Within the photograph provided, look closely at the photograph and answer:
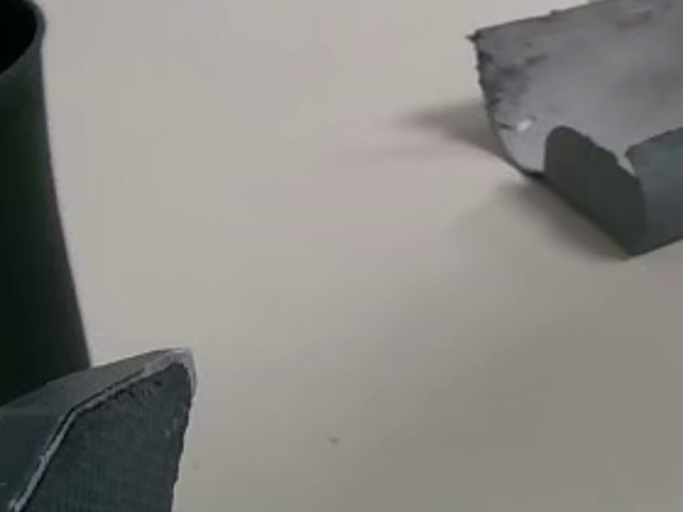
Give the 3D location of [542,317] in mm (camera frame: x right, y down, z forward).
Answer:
(63, 19, 297)

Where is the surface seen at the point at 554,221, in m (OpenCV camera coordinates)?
(0.076, -0.012, 0.339)

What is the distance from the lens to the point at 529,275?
1.033ft

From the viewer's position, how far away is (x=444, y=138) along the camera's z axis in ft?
1.277

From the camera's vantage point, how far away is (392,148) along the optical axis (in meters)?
0.384

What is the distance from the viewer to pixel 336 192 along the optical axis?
360 millimetres

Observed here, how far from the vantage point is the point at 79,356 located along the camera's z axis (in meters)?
0.241

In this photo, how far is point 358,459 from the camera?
9.92 inches

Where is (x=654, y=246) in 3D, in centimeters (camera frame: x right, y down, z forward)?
(10.6, -0.3, 32.0)

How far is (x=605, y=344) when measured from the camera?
28.4cm

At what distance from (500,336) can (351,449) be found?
0.063 meters

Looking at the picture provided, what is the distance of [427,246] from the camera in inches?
13.01

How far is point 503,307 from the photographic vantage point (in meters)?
0.301
